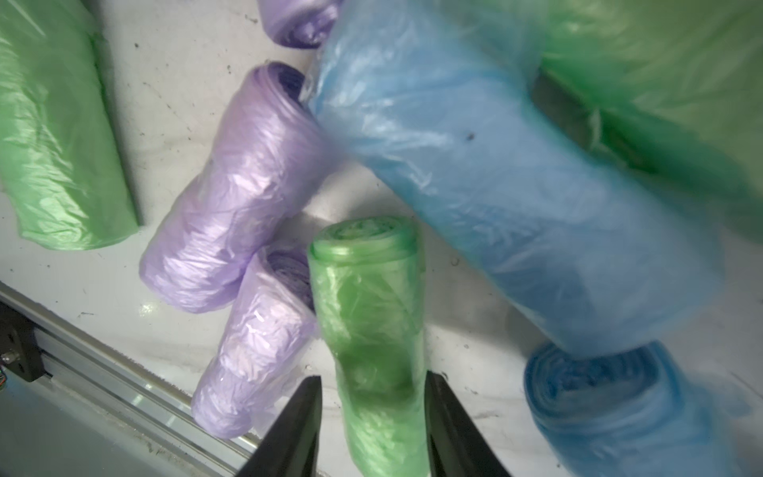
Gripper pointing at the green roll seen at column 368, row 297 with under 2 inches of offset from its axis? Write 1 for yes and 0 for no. 1
